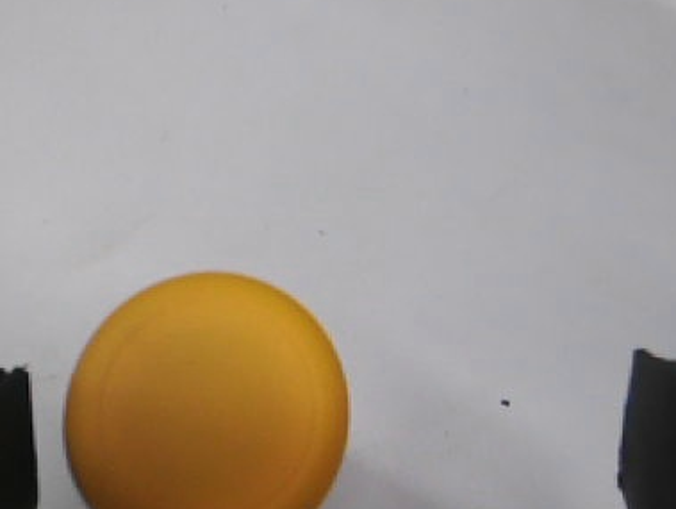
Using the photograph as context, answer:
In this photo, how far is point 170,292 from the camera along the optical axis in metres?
0.12

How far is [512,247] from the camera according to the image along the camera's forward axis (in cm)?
21.5

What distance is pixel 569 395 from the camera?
205mm

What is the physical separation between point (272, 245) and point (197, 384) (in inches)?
3.50

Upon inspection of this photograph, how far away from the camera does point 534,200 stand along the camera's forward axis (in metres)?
0.22

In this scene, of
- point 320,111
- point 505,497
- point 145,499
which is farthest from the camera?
point 320,111

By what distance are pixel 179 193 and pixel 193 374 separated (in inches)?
3.68

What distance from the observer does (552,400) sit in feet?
0.67

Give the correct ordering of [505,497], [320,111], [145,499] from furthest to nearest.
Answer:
[320,111] → [505,497] → [145,499]

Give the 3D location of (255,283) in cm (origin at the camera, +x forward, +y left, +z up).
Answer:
(12.6, 1.2, -0.4)

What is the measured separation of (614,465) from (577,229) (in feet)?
0.18

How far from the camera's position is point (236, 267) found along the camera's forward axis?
0.20m

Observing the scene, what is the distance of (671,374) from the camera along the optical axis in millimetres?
98

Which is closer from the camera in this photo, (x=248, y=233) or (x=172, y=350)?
(x=172, y=350)

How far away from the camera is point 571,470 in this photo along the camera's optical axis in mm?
200

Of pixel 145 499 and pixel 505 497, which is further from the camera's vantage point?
pixel 505 497

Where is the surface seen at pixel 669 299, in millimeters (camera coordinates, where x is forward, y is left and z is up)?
(217, -81, -11)

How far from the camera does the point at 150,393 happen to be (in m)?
0.12

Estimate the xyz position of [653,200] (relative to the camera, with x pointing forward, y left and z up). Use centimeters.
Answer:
(22.5, -8.1, 1.4)

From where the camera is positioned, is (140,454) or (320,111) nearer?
(140,454)

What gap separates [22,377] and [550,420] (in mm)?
136

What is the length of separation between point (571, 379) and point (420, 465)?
4.2 centimetres
